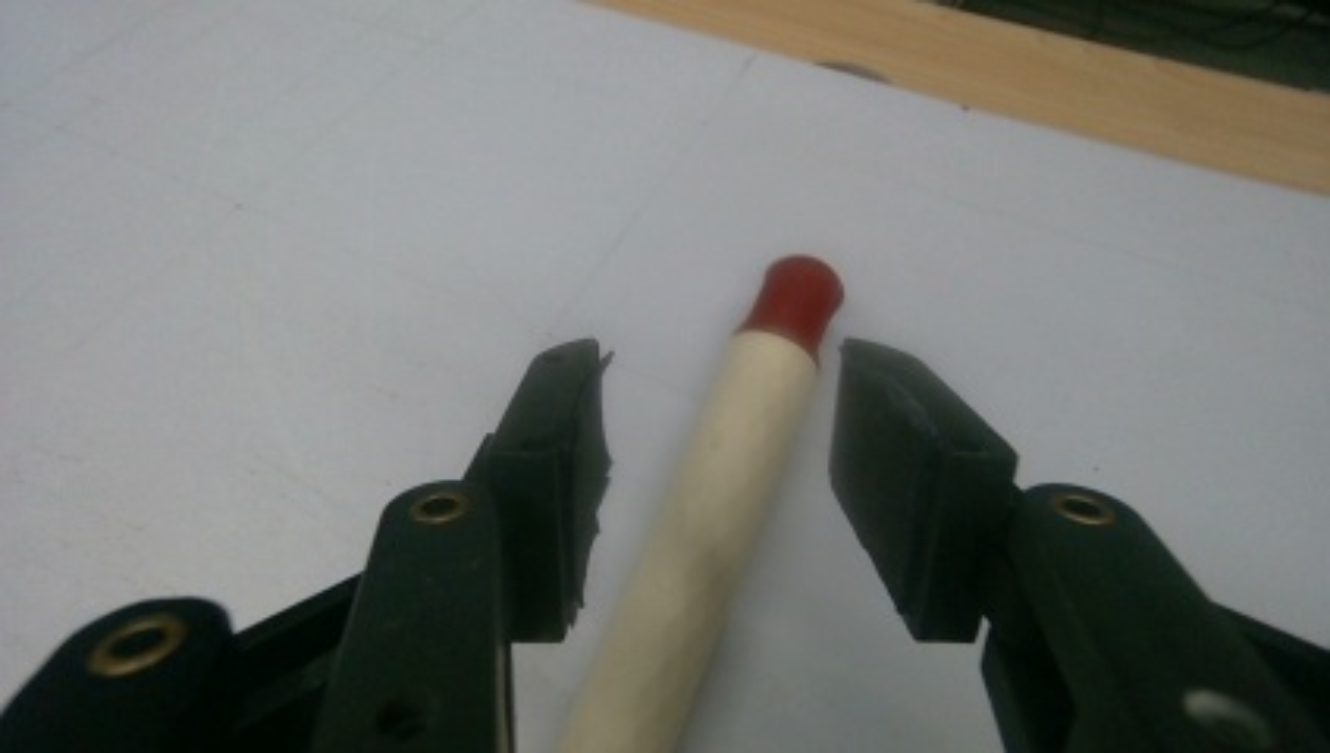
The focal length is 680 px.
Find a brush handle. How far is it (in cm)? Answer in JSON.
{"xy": [628, 713], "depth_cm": 12.4}
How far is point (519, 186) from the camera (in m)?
0.225
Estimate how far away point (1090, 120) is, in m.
0.263
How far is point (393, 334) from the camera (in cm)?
19.3
